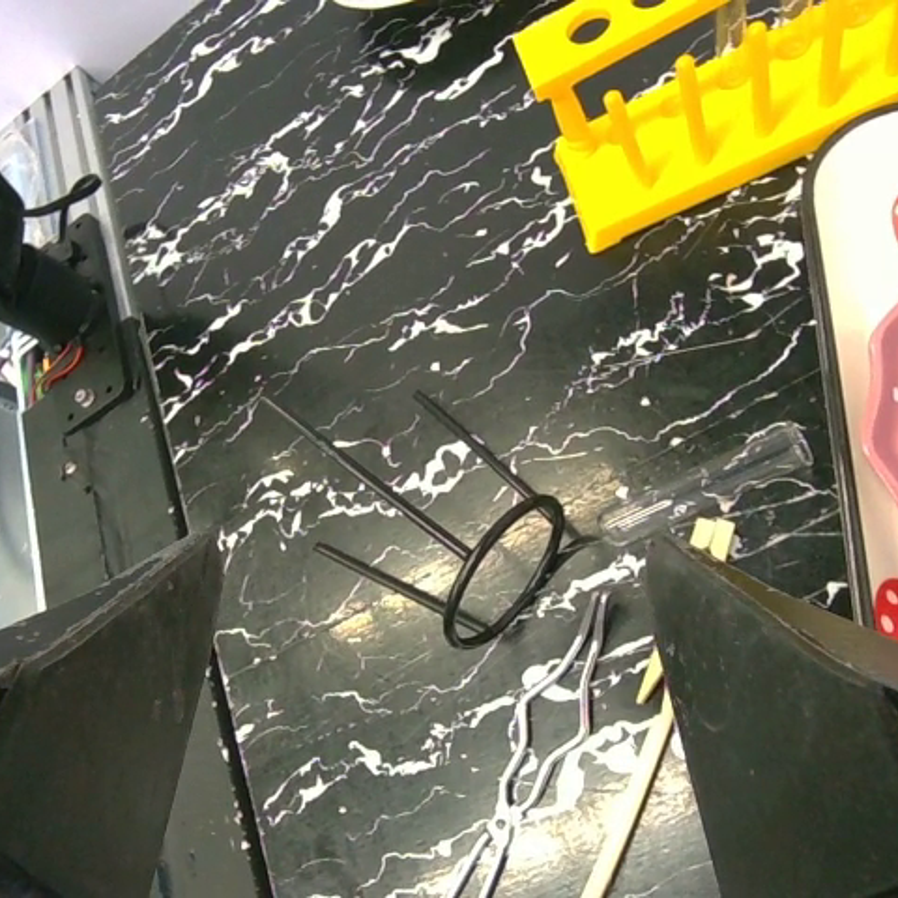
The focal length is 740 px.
Input: How far should the hand move laterally to line up with the yellow holed rack seen at [751, 111] (m)? Roughly is fine. Positive means right.
Output: +0.17
Input: how far till the fingertips are even with the yellow holed rack seen at [751, 111]
Use m. Roughly is fine.
Output: 0.30
